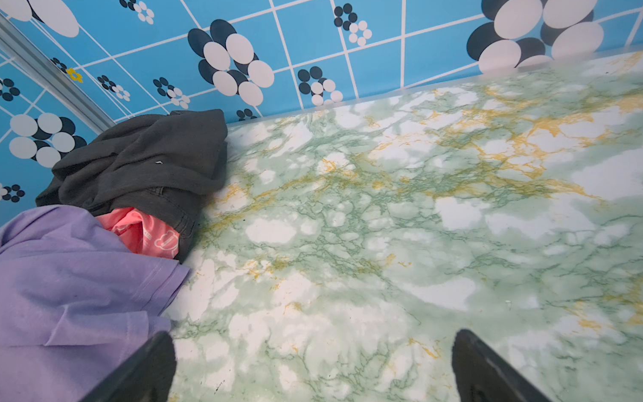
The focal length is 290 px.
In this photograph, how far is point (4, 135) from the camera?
597 mm

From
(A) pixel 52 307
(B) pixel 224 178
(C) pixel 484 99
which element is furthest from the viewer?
(B) pixel 224 178

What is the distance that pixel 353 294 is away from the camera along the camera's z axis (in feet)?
1.046

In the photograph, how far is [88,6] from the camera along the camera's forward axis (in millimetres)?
516

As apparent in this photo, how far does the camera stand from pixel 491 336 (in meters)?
0.258

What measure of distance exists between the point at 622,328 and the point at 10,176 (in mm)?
1003

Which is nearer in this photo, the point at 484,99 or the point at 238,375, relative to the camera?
the point at 238,375

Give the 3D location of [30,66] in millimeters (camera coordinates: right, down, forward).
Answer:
(-679, -294, 623)

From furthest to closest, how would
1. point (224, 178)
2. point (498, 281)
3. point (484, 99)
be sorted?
point (224, 178) → point (484, 99) → point (498, 281)

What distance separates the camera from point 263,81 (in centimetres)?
56.6

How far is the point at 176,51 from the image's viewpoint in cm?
55.5

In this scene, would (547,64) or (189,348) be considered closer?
(189,348)

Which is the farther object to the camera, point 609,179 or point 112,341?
point 112,341

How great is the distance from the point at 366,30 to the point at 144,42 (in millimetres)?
449

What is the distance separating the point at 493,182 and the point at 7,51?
0.975m

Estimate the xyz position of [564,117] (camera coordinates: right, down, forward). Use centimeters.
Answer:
(28.7, -9.4, 34.5)

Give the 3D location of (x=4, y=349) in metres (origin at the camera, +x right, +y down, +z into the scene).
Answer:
(-0.317, 0.137, 0.284)

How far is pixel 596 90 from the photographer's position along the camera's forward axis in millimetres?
350

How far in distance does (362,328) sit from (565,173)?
0.854ft

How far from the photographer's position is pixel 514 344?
0.250 m

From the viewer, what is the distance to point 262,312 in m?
0.346

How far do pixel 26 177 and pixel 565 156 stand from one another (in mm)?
996

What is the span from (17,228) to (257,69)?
42.5 cm
